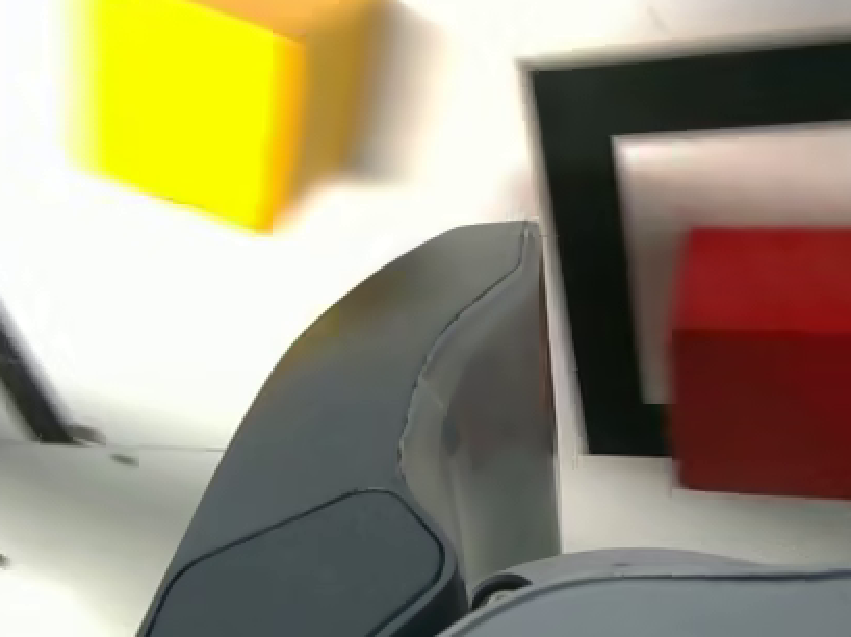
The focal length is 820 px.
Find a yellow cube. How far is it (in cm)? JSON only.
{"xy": [227, 48], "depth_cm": 13.3}
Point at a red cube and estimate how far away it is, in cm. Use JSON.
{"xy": [785, 315], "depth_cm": 14.4}
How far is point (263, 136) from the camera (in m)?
0.141
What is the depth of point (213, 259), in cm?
21.0
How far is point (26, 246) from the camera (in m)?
0.222
